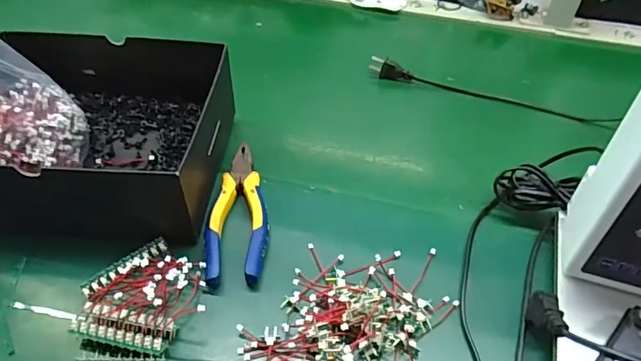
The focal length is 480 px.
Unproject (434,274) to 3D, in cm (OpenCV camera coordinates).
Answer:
(9.7, 8.0, 41.0)

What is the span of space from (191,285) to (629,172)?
1.081 ft

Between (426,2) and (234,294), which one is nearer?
(234,294)

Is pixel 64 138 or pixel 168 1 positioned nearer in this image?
pixel 64 138

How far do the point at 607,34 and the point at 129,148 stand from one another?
0.68 m

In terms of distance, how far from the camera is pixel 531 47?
743 mm

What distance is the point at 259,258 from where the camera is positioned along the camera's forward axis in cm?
40.4

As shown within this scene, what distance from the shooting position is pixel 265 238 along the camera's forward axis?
420mm

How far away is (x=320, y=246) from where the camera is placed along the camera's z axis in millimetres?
430

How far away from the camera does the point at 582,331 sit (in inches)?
14.94

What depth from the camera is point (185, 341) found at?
36.4cm

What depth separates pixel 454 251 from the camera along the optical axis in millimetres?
424

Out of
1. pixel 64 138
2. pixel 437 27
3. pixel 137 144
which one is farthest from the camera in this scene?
pixel 437 27

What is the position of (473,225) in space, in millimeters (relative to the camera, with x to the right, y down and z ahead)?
(142, 42, 445)

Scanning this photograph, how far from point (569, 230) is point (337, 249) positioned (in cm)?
19.6

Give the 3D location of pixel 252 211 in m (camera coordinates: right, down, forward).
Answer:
(-0.061, 0.028, 0.434)

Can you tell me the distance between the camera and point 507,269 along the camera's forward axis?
414mm

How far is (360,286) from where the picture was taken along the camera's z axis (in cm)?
39.3

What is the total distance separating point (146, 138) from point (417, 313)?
13.05 inches

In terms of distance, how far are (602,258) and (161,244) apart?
356 millimetres

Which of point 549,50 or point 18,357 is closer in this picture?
point 18,357

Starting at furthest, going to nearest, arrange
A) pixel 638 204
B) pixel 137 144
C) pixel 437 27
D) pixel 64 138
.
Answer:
1. pixel 437 27
2. pixel 137 144
3. pixel 64 138
4. pixel 638 204

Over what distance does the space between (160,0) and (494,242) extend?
684 millimetres
